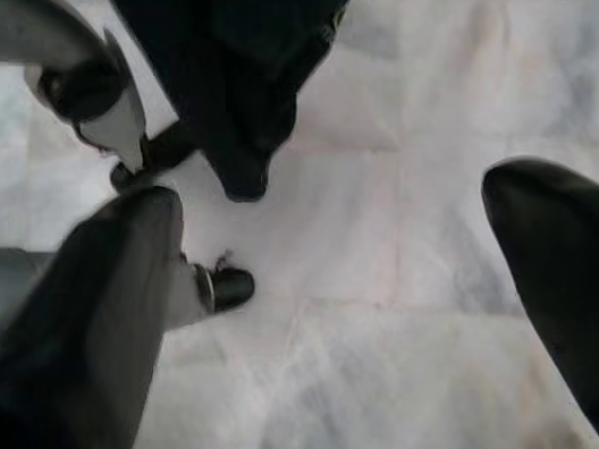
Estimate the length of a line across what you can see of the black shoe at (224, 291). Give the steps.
Real size: about 6.7 cm
Endpoints: (224, 268), (224, 311)
Size in the image = 311 - 268 = 43 px
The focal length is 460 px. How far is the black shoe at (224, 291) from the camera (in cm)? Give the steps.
Depth = focal length * real size / size in the image = 460 * 6.7 / 43 = 71.7 cm
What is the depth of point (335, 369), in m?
0.738
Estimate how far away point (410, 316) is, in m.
0.749
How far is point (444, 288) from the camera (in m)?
0.755
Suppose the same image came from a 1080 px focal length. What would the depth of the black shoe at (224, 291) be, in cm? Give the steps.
Depth = focal length * real size / size in the image = 1080 * 6.7 / 43 = 168.3 cm
